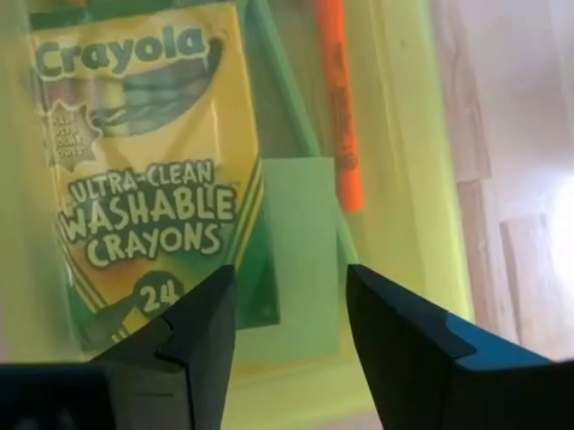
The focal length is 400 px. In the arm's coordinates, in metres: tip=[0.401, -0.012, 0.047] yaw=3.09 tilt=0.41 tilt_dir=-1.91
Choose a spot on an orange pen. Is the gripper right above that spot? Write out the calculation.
Orange pen: at (331, 13)
Spot straight below the gripper: (264, 264)
Error right in the image ≈ 0.028 m
Error up in the image ≈ 0.106 m
Image right, in the arm's axes = (cos(yaw), sin(yaw)) = (cos(3.09), sin(3.09)) = (-0.999, 0.052)
Image up, in the arm's axes = (-sin(yaw), cos(yaw)) = (-0.052, -0.999)
Move = error right * image right + error up * image up = 0.028 * (-0.999, 0.052) + 0.106 * (-0.052, -0.999) = (-0.033, -0.104) m
Goal = tip + move = (0.401, -0.012) + (-0.033, -0.104) = (0.368, -0.116) m
Distance to move = sqrt((-0.033)^2 + (-0.104)^2) = 0.109 m
Lined up (within 0.02 m)? 0.109 >= 0.02, so no
